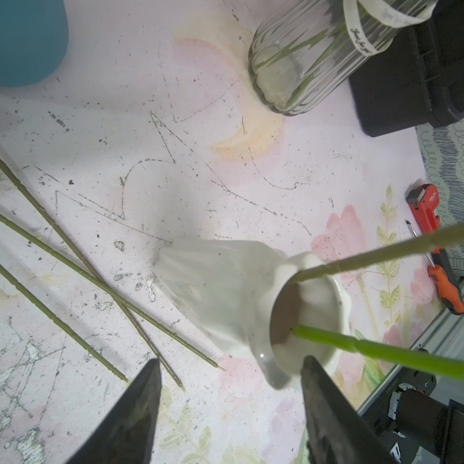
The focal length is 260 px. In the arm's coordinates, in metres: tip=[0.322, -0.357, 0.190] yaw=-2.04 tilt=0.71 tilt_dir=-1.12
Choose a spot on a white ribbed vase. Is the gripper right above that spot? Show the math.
White ribbed vase: pixel (219, 297)
Spot straight below the gripper: (147, 296)
Error right in the picture ≈ 0.006 m
Error up in the picture ≈ 0.022 m
Picture right, in the arm's axes = (cos(yaw), sin(yaw)) = (cos(-2.04), sin(-2.04)) = (-0.452, -0.892)
Picture up, in the arm's axes = (-sin(yaw), cos(yaw)) = (0.892, -0.452)
Move = error right × picture right + error up × picture up = 0.006 × (-0.452, -0.892) + 0.022 × (0.892, -0.452) = (0.017, -0.015) m
Target = tip + move = (0.322, -0.357) + (0.017, -0.015) = (0.339, -0.372) m
Distance to move = √(0.017² + (-0.015)²) = 0.023 m
Lined up (within 0.02 m)? 0.023 ≥ 0.02, so no
